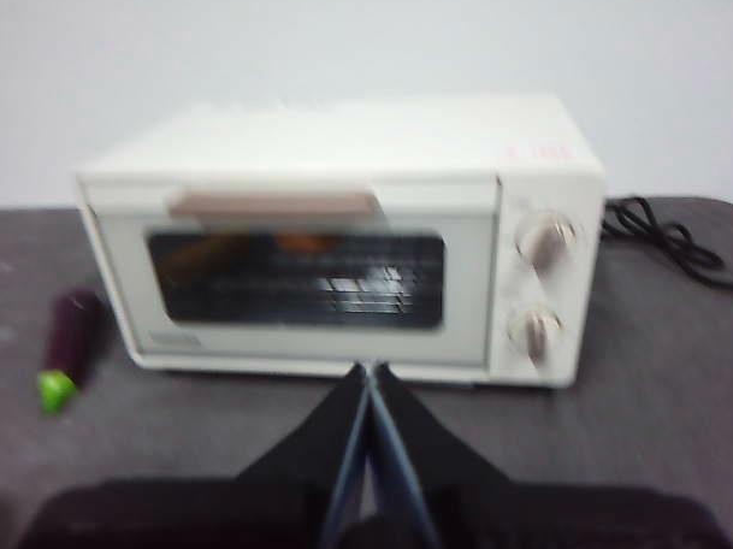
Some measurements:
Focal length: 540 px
Report the depth value at the oven at x=342, y=241. In cm, please. Roughly is fine.
=> 38 cm.
Which is nearer to the camera, would you say: the spot at pixel x=695, y=165 or the spot at pixel x=75, y=367?
=> The spot at pixel x=75, y=367.
Estimate depth: the spot at pixel x=476, y=37. In cm, please. Roughly is fine.
=> 69 cm.
From the camera's point of view, is the spot at pixel x=612, y=455 more than 90 cm away? Answer yes or no.
=> No.
which is deeper the spot at pixel x=296, y=4 or the spot at pixel x=295, y=127
=> The spot at pixel x=296, y=4.
If you measured straight from the spot at pixel x=612, y=455 to the oven at x=342, y=241 with a ruler, what would you get, in cm? Roughly is fine.
=> 25 cm.
Camera distance of the spot at pixel x=24, y=208, in cm? Roughly is fine.
=> 87 cm.
